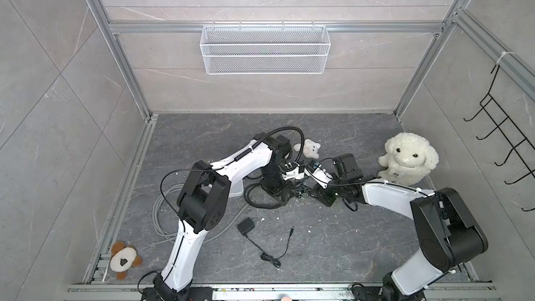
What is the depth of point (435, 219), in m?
0.48
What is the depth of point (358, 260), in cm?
82.5
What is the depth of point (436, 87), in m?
1.03
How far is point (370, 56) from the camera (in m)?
1.05
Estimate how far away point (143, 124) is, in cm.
126.0
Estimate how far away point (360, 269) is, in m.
0.81
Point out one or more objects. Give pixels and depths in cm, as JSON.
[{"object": "brown white plush toy", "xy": [124, 258], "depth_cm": 79.9}, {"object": "white wire mesh basket", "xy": [264, 53], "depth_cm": 96.3}, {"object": "black power adapter", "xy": [246, 225], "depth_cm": 87.5}]
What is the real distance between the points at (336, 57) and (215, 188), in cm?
77.3
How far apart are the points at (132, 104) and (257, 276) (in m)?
0.87
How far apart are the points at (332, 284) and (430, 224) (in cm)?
43.2
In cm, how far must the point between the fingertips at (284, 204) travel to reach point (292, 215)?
6.8
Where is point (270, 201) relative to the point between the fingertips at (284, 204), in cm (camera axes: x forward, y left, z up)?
6.8, 4.6, -0.7
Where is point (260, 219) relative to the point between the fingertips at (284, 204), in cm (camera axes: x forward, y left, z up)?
2.7, 8.1, -5.8
